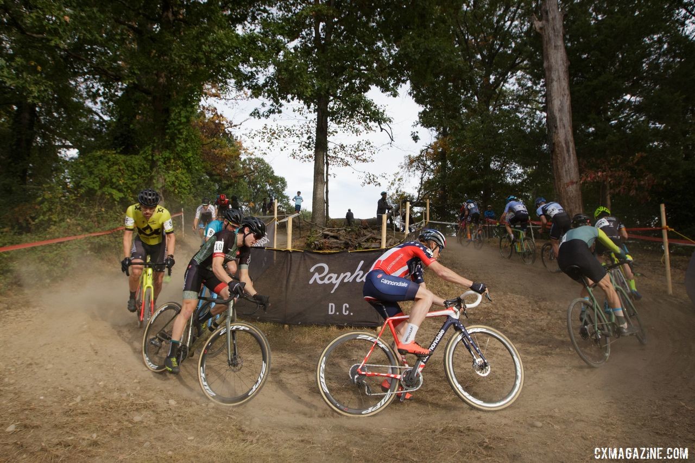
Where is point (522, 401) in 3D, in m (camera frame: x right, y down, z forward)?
(2.07, 2.01, 5.04)

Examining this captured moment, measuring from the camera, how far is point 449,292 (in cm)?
1100

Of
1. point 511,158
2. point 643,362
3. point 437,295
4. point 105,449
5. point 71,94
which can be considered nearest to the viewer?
point 105,449

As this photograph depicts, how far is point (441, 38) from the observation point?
64.1 ft

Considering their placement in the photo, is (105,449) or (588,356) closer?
(105,449)

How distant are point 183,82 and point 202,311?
11529mm

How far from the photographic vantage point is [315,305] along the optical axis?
8.09m

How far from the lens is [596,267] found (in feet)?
21.5

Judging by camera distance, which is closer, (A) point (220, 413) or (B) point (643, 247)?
(A) point (220, 413)

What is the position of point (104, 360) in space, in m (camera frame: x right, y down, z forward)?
(-3.51, 1.86, 6.14)

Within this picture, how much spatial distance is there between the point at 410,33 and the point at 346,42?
116 inches

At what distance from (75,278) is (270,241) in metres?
5.37

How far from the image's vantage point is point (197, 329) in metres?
5.62

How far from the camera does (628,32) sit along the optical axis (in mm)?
16000

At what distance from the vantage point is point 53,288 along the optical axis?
32.9 ft

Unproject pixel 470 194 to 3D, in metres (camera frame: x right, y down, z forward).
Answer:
(9.13, -2.78, 31.62)

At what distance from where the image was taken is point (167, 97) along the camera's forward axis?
15.3m

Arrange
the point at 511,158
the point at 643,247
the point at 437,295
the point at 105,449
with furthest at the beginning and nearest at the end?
the point at 511,158
the point at 643,247
the point at 437,295
the point at 105,449

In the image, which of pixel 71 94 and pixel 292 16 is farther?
pixel 292 16

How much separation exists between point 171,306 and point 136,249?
6.47ft

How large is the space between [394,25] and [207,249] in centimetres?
1797

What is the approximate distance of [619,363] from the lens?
6348 mm

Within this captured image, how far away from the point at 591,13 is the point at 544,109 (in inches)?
164
